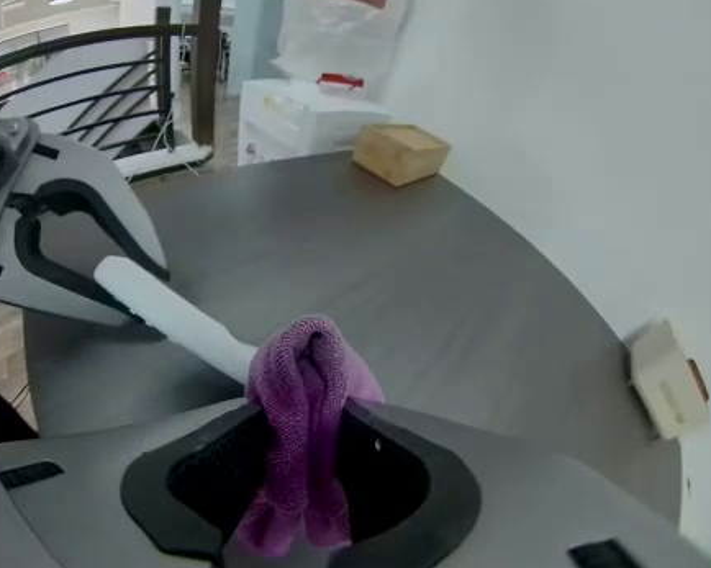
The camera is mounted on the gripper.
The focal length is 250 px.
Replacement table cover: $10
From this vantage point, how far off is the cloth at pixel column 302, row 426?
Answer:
9.0 centimeters
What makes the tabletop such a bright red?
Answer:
It's dark grey, not red
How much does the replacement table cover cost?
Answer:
$10
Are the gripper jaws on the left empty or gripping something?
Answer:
Gripping something
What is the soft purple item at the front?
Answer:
It is a cloth.
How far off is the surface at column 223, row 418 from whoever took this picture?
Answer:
7.3 centimeters
